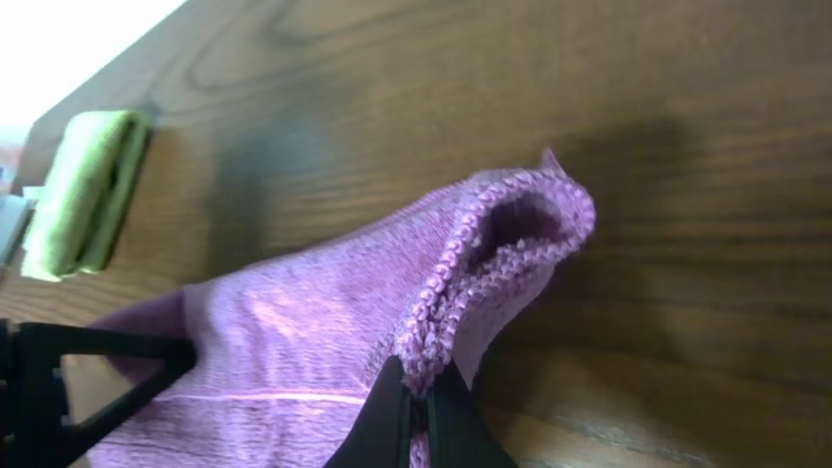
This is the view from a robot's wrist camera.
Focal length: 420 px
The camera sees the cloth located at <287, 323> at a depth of 191 millimeters.
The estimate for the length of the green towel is 149 millimeters.
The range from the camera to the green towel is 350 millimeters.
